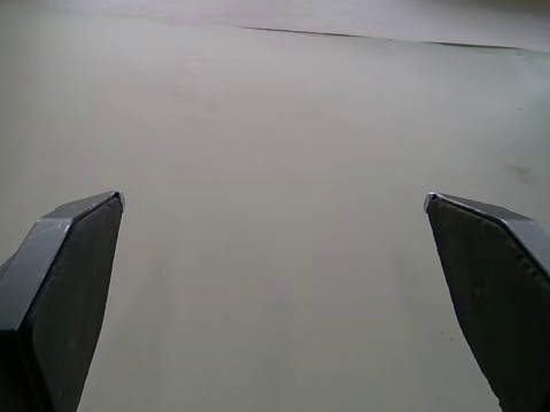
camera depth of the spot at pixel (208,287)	14.1 centimeters
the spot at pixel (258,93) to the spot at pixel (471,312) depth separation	13.2 centimeters
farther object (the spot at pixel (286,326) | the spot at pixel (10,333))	the spot at pixel (286,326)
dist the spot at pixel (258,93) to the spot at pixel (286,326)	12.6 centimeters
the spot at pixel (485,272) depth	8.5 centimeters
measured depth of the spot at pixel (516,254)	7.7 centimeters
